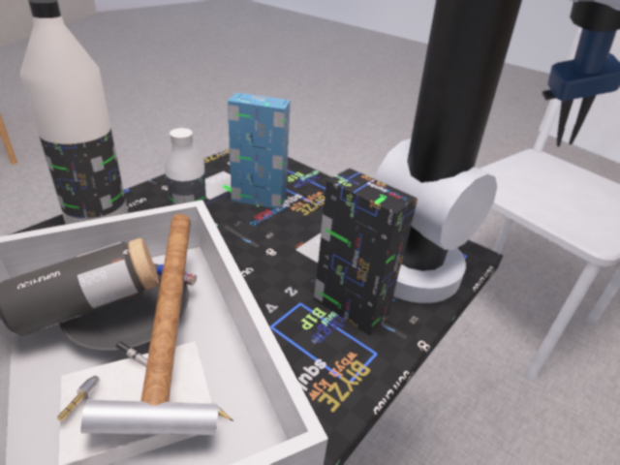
What's the distance between the spot at pixel [41, 259] and the jar at pixel [76, 287] (centimeters)?
Answer: 13.6 cm
I need the actual distance from the bottle at pixel [71, 119] to the box at pixel [361, 247], not the on-screen one. Use centimeters.
Answer: 38.8 cm
The hammer at pixel [159, 365] closer than the bottle at pixel [71, 119]? (Y/N)
Answer: Y
What is the depth value of the jar at pixel [76, 287] (centimeters)?
Answer: 46.7 cm
